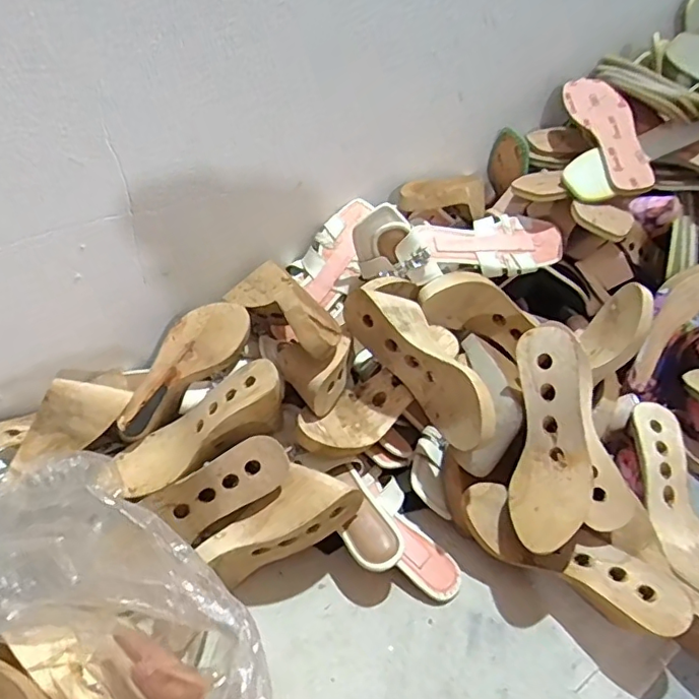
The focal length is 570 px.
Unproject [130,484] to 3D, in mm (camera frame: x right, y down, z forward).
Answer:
(-249, 153, 648)

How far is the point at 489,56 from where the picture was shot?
80.7 centimetres

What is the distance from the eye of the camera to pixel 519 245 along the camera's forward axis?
0.805m

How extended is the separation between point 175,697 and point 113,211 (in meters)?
0.477

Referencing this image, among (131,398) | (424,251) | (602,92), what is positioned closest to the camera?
(131,398)

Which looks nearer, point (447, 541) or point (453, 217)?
point (447, 541)

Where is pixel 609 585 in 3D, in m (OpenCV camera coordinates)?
(0.256, 0.233, 0.562)

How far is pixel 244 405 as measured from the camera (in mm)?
625

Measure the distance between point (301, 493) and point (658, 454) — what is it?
0.435 metres

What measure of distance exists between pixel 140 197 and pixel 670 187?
2.465 feet

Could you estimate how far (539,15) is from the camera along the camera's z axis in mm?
777

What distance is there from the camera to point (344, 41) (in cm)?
68.7

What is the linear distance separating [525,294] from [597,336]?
0.196m

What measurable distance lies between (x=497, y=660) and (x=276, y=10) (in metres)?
0.700

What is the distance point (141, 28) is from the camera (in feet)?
1.776

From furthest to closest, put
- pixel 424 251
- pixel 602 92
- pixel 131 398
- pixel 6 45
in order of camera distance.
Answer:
pixel 602 92 → pixel 424 251 → pixel 131 398 → pixel 6 45

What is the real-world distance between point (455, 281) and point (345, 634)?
0.423 meters

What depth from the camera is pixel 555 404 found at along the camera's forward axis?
0.606 metres

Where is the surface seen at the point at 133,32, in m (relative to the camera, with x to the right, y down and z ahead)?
(-0.204, -0.300, 0.539)

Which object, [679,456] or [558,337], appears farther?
[679,456]

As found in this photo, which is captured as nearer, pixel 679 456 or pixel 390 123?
pixel 679 456

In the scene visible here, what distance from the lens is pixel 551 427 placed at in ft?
1.996

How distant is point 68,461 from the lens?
553 millimetres
